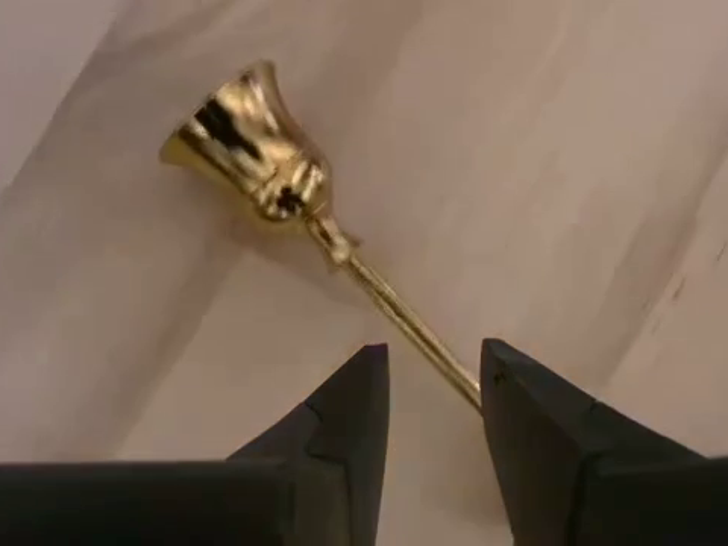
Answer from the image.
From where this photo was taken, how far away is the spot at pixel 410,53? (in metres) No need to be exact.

0.14

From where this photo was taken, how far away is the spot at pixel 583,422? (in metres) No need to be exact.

0.07

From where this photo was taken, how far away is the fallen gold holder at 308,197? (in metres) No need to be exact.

0.12

